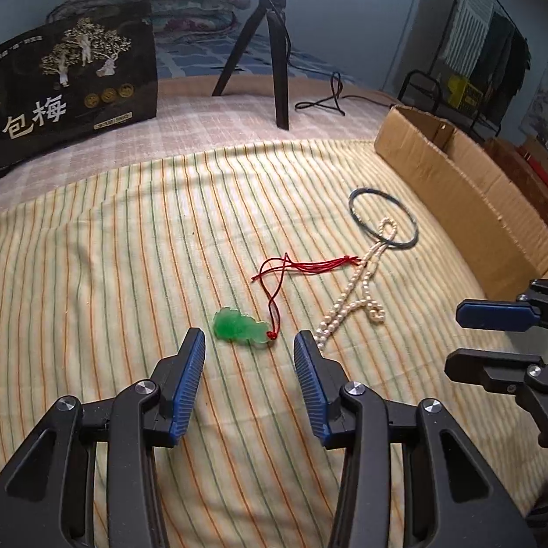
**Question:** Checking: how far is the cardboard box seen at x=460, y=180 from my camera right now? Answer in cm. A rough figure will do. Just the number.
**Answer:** 17

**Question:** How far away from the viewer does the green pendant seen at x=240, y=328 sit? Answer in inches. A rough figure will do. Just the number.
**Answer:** 6

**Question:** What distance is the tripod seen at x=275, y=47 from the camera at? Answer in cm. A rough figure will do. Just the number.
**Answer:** 24

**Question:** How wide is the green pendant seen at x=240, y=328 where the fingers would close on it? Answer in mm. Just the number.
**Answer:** 16

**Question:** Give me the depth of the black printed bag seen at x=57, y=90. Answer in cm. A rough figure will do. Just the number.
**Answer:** 18

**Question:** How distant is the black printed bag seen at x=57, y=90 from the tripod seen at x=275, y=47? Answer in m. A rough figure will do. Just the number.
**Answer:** 0.25

